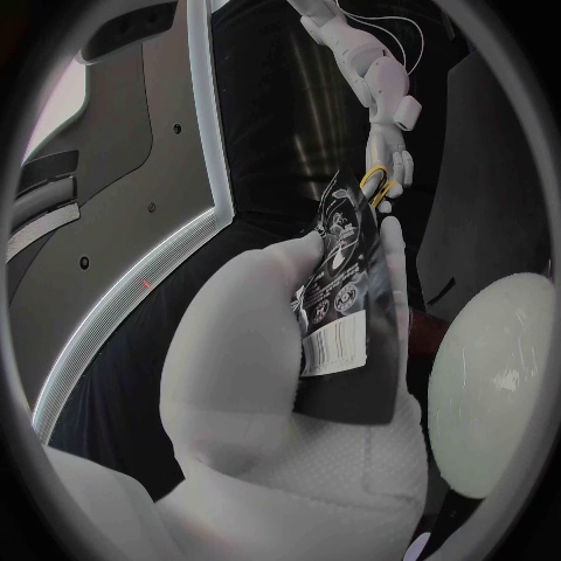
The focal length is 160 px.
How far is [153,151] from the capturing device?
0.784 meters

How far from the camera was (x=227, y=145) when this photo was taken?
1.191 m

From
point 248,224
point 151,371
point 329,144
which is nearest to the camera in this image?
point 151,371

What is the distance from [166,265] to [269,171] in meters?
1.062

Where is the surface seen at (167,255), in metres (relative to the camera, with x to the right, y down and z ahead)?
(-0.954, -0.169, 1.129)

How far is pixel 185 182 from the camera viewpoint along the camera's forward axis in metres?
1.078

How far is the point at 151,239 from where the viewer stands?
0.980 meters

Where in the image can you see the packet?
[344,279]

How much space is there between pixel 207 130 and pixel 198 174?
12.52 inches

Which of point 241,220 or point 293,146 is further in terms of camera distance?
point 241,220

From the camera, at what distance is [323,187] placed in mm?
1041

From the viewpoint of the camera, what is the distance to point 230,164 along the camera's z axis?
1.293 meters

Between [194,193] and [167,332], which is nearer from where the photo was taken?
[167,332]

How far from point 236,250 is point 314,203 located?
0.679m

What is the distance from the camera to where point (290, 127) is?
2.947 ft

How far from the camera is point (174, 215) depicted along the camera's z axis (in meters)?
1.097

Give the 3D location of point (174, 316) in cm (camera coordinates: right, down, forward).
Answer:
(-67.7, 18.1, 86.7)

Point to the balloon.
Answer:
(497, 383)

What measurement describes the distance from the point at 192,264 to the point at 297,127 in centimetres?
116.1
